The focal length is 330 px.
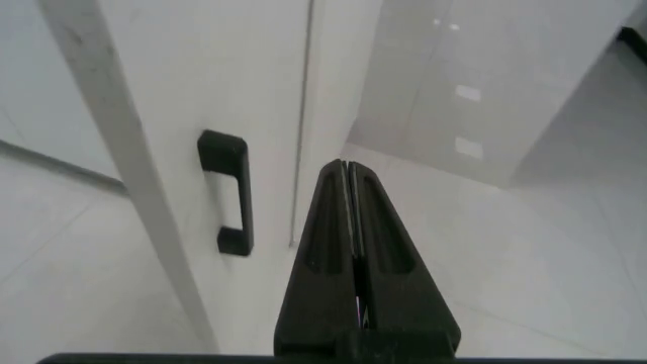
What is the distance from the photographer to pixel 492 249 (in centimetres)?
99.3

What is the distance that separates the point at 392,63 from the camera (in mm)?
976

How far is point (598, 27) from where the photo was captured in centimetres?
76.5

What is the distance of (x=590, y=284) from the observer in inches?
36.99

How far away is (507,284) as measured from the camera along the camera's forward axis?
910 mm

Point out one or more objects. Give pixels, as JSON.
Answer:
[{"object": "black bar handle", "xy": [245, 192]}]

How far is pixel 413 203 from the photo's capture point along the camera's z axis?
3.581 feet

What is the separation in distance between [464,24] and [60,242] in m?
1.19

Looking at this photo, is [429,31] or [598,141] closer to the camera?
[429,31]

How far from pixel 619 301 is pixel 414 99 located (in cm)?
81.0

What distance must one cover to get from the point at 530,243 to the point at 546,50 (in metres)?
0.57

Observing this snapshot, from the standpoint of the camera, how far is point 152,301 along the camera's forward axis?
30.09 inches

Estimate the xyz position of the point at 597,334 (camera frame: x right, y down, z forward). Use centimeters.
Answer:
(70.7, 39.3, 83.6)

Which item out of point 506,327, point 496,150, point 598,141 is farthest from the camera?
point 598,141

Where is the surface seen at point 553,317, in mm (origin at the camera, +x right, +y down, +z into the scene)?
(605, 358, 853)

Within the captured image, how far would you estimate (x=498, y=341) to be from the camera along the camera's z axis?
0.79 metres

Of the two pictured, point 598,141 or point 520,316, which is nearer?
point 520,316

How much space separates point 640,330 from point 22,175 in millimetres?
1795
